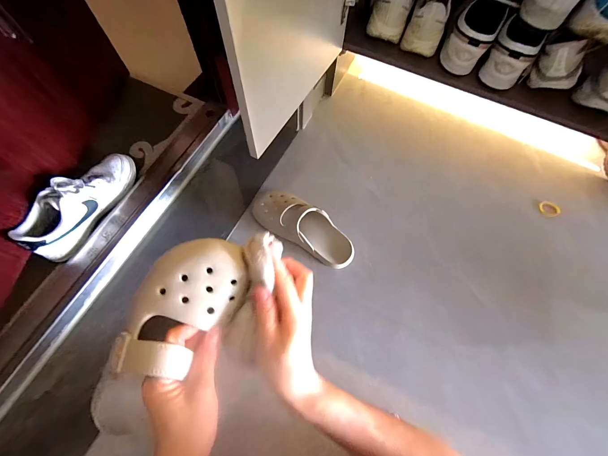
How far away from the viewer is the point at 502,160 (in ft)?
2.532

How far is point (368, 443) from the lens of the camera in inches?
10.87

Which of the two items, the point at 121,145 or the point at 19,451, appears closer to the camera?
the point at 19,451

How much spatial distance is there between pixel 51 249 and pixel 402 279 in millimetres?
756

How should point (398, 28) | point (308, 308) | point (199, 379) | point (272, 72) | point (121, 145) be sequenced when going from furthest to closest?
point (121, 145)
point (398, 28)
point (272, 72)
point (308, 308)
point (199, 379)

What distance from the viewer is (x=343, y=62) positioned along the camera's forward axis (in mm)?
851

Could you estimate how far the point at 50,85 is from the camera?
21.89 inches

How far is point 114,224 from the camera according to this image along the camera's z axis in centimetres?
62.0

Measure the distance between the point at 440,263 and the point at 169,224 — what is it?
0.661 m

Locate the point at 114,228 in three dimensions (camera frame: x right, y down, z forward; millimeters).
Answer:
(-434, 1, 618)

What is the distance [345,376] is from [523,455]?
14.01 inches

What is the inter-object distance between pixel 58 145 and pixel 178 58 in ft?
2.895

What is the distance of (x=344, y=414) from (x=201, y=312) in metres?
0.181

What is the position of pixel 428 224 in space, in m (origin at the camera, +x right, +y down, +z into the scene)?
(0.313, -0.010, 0.681)

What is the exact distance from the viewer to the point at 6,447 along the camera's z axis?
0.484 meters

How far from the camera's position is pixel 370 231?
0.659 m

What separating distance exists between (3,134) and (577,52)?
43.60 inches

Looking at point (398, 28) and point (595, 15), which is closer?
point (595, 15)

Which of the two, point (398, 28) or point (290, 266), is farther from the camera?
point (398, 28)

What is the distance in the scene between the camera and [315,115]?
2.608 ft

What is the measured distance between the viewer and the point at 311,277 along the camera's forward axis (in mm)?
319

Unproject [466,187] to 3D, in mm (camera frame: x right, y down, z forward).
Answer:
(449, -113, 745)

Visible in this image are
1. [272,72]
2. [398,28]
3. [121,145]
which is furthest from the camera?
[121,145]
